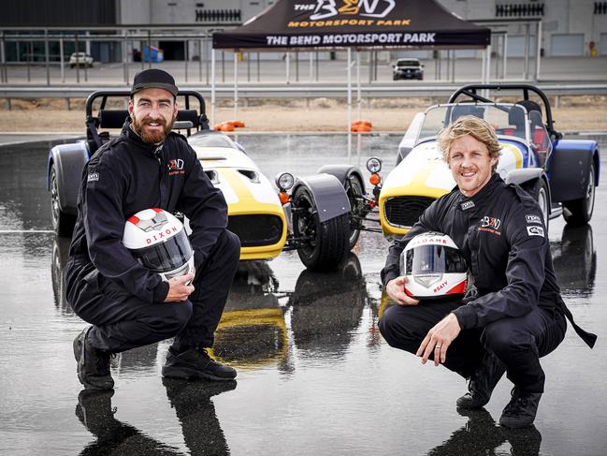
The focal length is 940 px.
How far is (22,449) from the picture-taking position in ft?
13.8

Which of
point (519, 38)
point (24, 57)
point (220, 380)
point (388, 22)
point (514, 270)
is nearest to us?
point (514, 270)

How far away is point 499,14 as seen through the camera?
206ft

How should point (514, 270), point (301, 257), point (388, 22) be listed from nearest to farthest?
point (514, 270) < point (301, 257) < point (388, 22)

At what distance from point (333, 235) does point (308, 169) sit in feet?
24.3

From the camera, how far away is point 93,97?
9.44 metres

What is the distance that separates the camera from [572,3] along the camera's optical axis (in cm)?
6150

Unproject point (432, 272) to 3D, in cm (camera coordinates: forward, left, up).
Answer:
(446, -62, -21)

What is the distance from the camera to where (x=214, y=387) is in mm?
5078

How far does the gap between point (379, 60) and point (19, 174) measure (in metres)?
41.5

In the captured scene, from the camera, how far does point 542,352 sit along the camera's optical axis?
4.39 m

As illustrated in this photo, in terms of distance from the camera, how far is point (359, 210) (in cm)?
945

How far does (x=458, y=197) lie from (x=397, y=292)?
597 mm

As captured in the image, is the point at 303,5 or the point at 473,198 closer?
the point at 473,198

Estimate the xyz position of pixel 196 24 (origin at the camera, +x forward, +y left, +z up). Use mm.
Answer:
(24094, 2745, 5225)

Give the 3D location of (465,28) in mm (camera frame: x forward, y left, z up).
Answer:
(15508, -2681, 3301)

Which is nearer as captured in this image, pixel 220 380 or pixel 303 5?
pixel 220 380

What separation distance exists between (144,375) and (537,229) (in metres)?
2.35

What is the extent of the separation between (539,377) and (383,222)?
400 cm

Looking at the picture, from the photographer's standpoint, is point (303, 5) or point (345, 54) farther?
point (345, 54)

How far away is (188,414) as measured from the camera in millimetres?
4664

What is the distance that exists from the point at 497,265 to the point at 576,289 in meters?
3.23

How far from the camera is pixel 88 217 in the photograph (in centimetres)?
462
